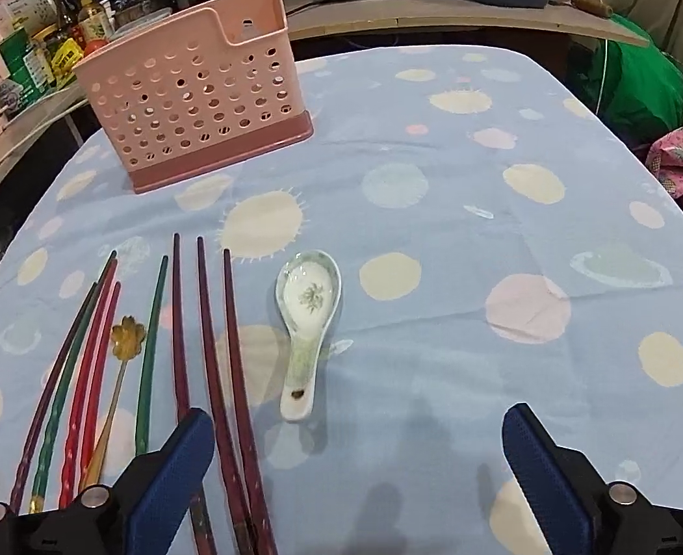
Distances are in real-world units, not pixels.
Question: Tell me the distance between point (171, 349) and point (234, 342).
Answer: around 0.044 m

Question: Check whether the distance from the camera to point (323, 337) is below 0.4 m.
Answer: yes

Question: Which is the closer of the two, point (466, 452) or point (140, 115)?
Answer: point (466, 452)

